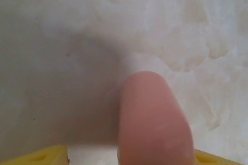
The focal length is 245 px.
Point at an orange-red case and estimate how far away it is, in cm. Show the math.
Position in the image: (154, 148)
Edge pixels: (118, 144), (193, 144)
Span in pixels = 193 - 118 = 75 px
Actual span ≈ 2.1 cm
Distance from the camera = focal length · actual span / span in pixels = 245 · 2.1 / 75 = 6.9 cm
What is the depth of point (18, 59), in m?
0.10
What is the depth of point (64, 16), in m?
0.11
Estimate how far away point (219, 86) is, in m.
0.16
